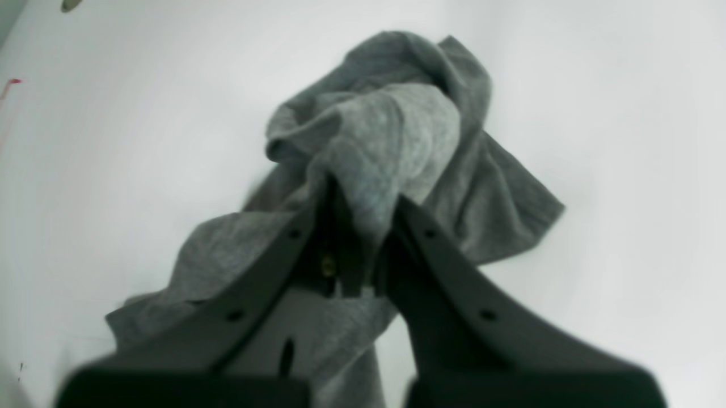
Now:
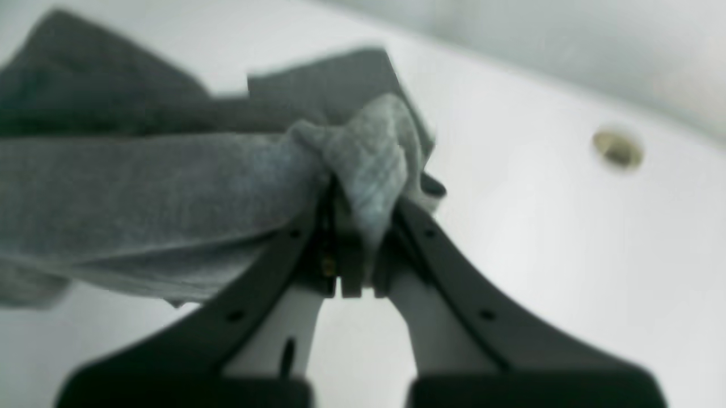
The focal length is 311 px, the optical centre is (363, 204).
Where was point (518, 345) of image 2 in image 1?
on the gripper
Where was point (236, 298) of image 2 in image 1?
on the gripper
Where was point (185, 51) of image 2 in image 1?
[244, 37]
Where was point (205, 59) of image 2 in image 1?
[267, 38]
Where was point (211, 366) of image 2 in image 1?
on the gripper
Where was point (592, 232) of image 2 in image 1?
out of view
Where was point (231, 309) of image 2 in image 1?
on the gripper
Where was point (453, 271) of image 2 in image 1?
on the gripper
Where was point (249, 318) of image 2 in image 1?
on the gripper
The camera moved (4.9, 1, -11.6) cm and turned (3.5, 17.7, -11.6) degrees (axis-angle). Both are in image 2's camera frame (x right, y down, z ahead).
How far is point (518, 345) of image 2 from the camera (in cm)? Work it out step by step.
Match in image 1: it moves with the camera, so can't triangulate
Depth ≈ 5.0 cm
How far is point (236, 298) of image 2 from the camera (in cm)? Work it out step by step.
Match in image 1: it moves with the camera, so can't triangulate
Depth ≈ 6.2 cm
